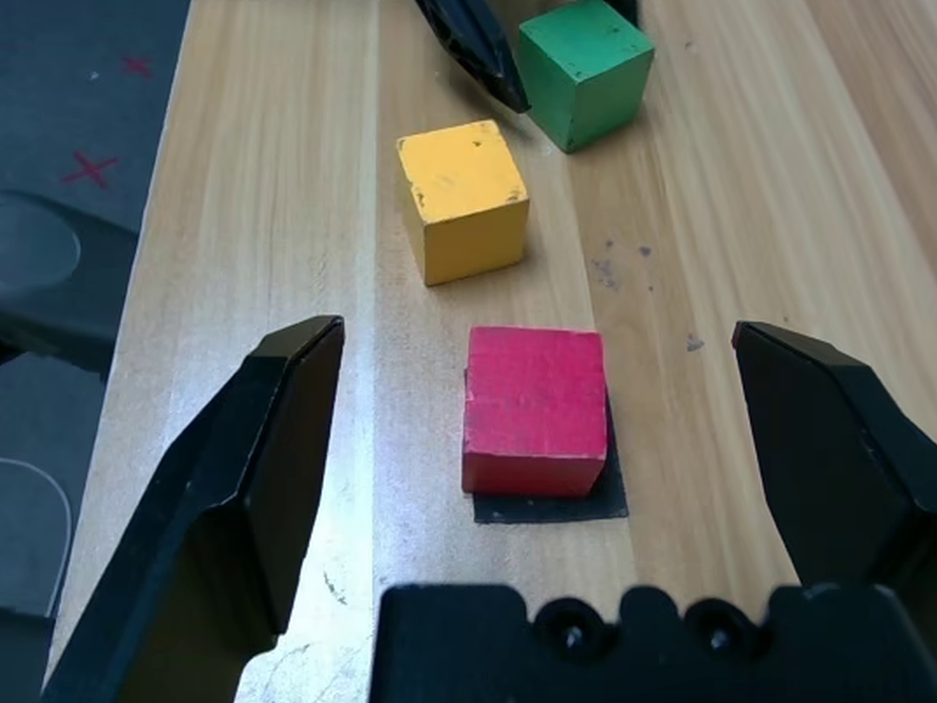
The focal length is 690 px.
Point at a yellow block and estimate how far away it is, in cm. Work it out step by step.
Pixel: (465, 200)
Edges: (447, 130), (482, 269)
Size in the image = √((482 - 447)² + (269 - 130)²) = 143 px
Physical size ≈ 5.3 cm
Distance = focal length · physical size / size in the image = 690 · 5.3 / 143 = 25.6 cm
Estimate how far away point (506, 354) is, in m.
0.208
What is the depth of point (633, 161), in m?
0.298
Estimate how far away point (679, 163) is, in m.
0.298
